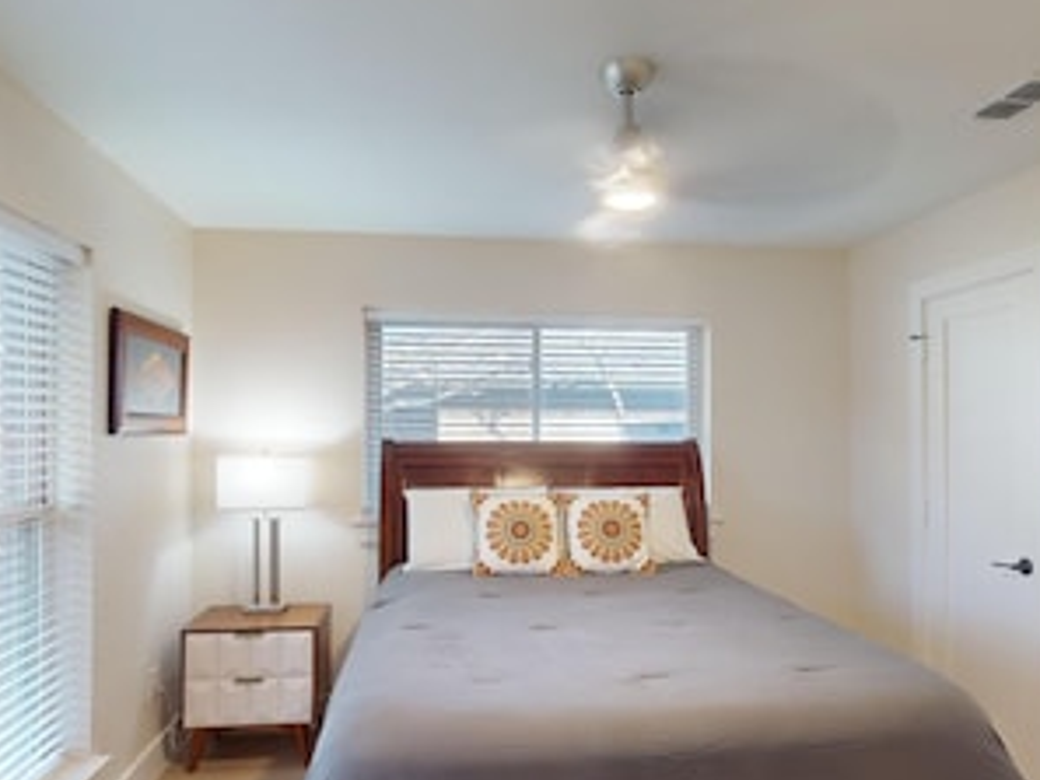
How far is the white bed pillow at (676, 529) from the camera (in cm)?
369.2
